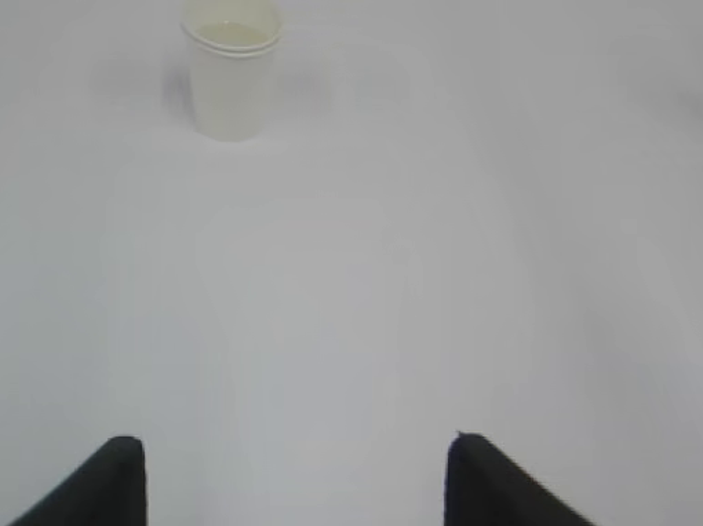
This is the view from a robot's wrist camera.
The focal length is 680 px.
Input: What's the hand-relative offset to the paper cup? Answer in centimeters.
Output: Left 3.9 centimeters, up 5.8 centimeters, forward 38.3 centimeters.
